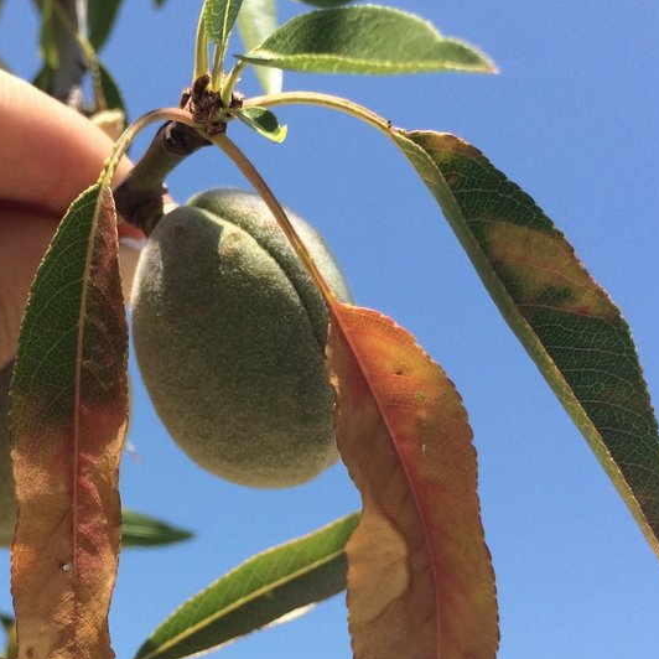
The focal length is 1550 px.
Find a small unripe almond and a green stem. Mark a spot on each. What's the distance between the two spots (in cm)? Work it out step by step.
Small unripe almond: at (235, 338), depth: about 19.1 cm
Green stem: at (275, 212), depth: about 17.8 cm
Offset across the image: about 1.5 cm
Depth offset = 19.1 - 17.8 = 1.3 cm
Straight-line distance = sqrt(offset across the image^2 + depth offset^2) = sqrt(1.5^2 + 1.3^2) = 2.0 cm
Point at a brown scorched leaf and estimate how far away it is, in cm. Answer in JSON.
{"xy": [574, 354], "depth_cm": 15.9}
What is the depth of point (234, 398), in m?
0.192
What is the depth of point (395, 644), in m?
0.159
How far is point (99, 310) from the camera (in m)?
0.160
